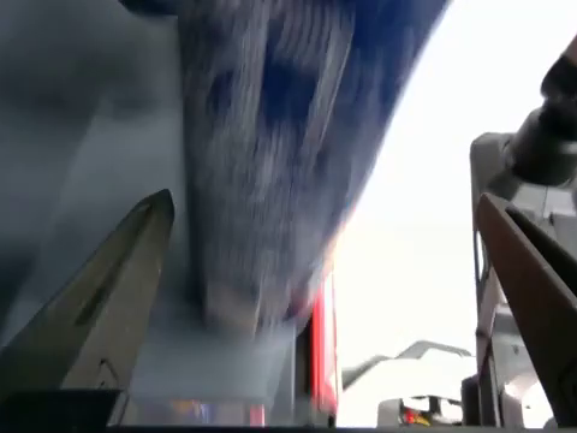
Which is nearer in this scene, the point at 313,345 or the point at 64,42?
the point at 313,345

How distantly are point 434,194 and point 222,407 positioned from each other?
119.4cm

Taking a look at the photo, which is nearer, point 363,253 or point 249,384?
point 249,384

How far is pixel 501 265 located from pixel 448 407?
3.182ft

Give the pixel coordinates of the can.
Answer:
(273, 143)

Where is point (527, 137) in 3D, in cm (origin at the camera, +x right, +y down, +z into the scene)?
(28.0, -9.2, 45.7)

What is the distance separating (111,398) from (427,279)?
116.2 cm

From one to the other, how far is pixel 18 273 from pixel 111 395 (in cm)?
17.3

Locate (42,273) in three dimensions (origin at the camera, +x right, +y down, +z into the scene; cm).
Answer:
(-12.4, 2.9, 20.2)

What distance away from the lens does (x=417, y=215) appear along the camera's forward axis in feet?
4.10

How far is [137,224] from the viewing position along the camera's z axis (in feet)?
0.35

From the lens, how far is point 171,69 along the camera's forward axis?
0.30 m

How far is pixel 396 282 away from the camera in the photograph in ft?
3.66

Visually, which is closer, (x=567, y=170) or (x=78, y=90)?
(x=78, y=90)

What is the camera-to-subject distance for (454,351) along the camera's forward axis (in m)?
1.01

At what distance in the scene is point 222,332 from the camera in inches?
7.68

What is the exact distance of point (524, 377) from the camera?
37.4 centimetres

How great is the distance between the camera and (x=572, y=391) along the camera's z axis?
8.4 centimetres
